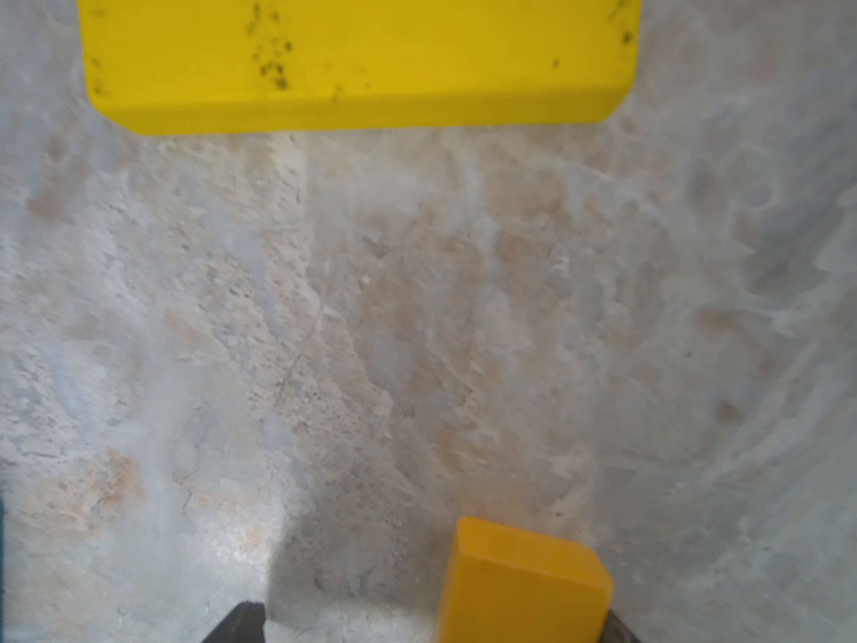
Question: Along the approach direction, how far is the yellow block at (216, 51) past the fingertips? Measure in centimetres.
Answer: Around 2.6 centimetres

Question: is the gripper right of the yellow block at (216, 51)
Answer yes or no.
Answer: Yes

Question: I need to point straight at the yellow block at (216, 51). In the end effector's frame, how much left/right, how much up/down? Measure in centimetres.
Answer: 3.5 centimetres to the left and 10.1 centimetres up

